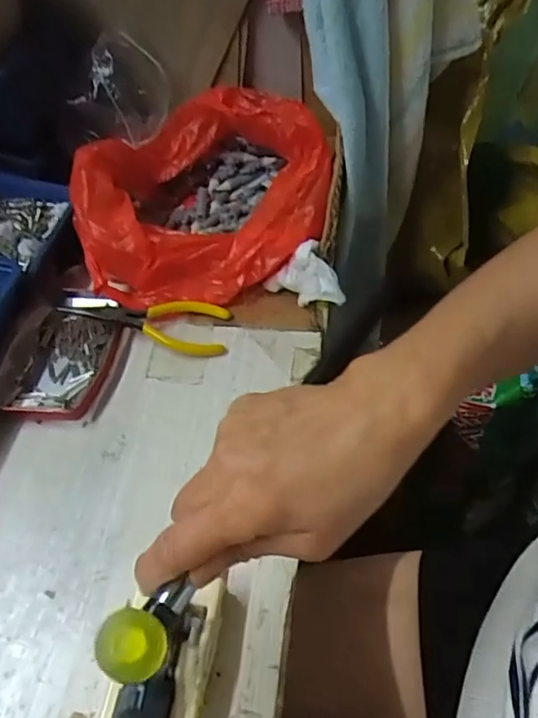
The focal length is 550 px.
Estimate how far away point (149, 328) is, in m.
0.432
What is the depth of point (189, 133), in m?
0.444
